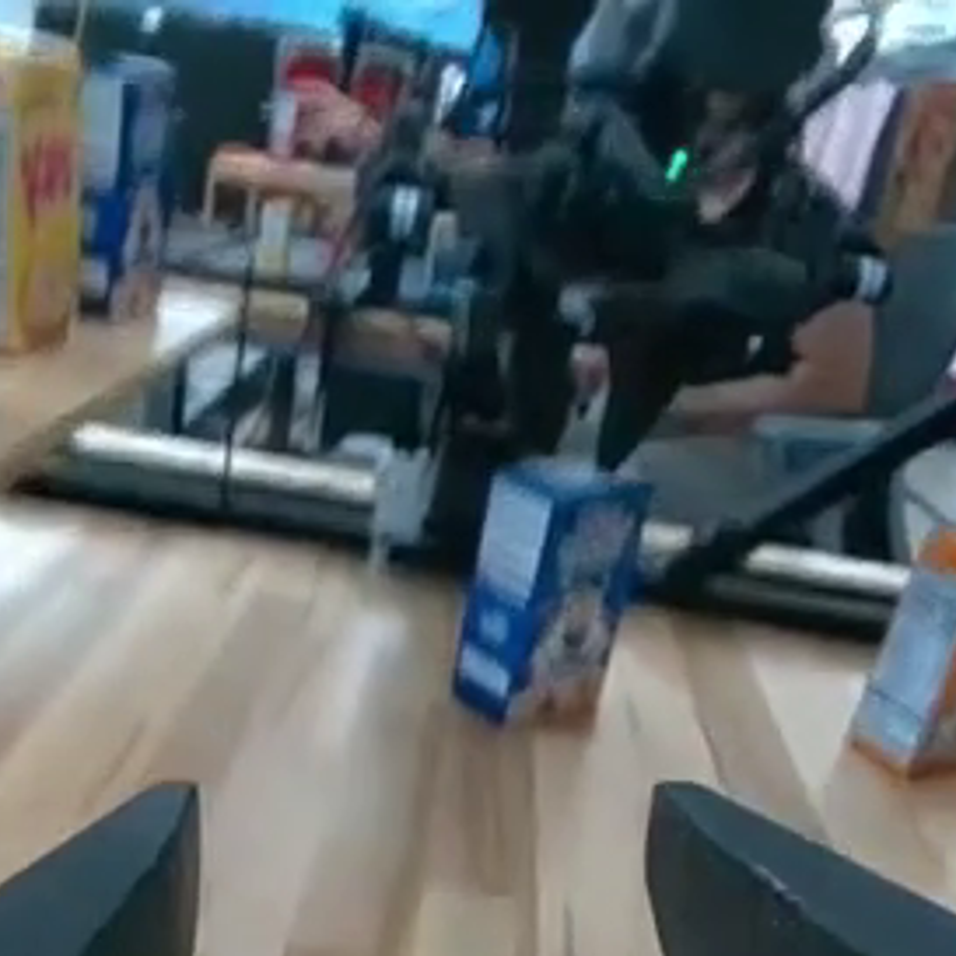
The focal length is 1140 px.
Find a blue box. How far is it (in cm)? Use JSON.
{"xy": [565, 509], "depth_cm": 51.8}
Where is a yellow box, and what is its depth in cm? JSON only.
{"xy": [29, 64], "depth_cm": 44.3}
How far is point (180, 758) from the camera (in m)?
0.493
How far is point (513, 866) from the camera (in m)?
0.452
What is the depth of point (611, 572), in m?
0.559
